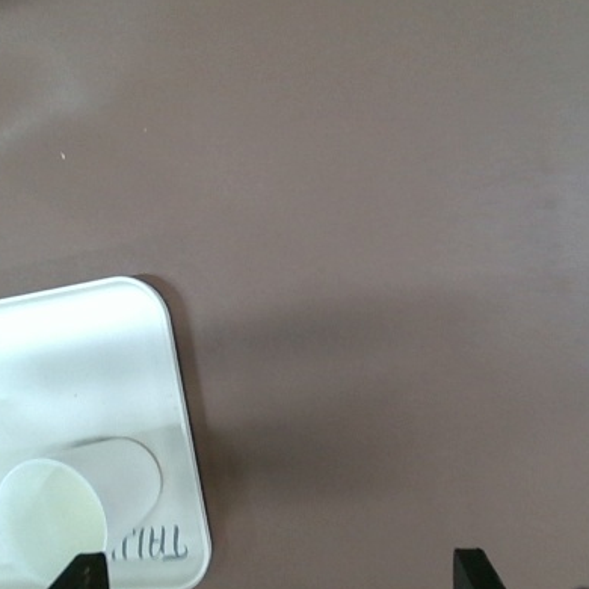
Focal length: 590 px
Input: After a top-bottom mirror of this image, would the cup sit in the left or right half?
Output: left
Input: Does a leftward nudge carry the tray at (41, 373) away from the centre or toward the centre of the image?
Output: away from the centre
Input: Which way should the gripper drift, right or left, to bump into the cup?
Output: left
